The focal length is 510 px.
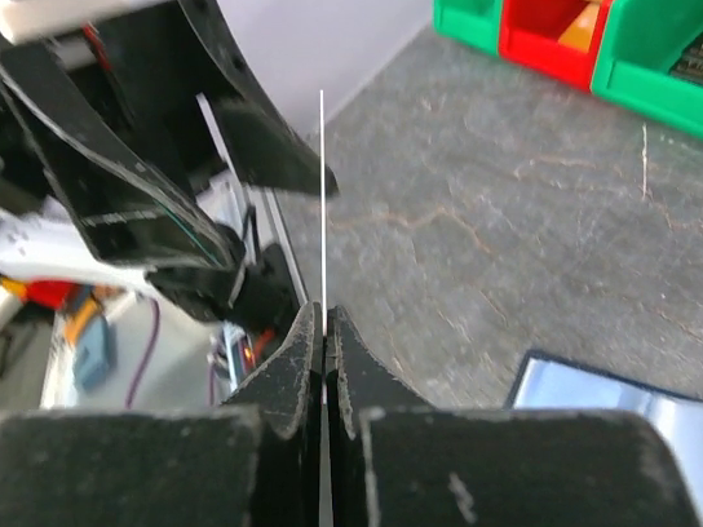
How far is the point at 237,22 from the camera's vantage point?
64.6 cm

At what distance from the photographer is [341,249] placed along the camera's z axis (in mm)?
554

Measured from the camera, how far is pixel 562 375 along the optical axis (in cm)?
33.9

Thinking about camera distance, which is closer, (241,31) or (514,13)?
(514,13)

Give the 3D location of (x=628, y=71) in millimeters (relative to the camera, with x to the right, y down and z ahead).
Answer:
(200, -139, 369)

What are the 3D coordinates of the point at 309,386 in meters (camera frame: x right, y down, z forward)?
(-0.007, 0.021, 0.087)

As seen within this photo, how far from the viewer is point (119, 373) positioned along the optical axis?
29.57 inches

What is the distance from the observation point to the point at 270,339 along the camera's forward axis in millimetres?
545

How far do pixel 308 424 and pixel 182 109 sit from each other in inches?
8.95

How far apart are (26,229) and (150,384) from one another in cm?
28.7

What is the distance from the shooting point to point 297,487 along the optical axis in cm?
5.0

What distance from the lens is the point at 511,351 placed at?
0.379 m

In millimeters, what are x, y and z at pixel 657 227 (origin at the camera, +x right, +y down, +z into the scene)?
(210, -24, 353)

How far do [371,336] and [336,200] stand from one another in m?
0.194

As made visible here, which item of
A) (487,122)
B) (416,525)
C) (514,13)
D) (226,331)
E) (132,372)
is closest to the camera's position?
(416,525)

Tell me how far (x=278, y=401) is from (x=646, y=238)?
0.350 metres

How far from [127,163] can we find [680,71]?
399 mm

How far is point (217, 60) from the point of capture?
236mm

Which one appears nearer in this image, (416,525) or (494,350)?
(416,525)

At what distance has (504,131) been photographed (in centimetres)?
48.1

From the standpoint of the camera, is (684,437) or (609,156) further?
(609,156)

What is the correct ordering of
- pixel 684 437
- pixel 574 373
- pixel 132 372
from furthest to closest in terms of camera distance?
pixel 132 372
pixel 574 373
pixel 684 437

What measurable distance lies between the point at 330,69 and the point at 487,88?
283 millimetres
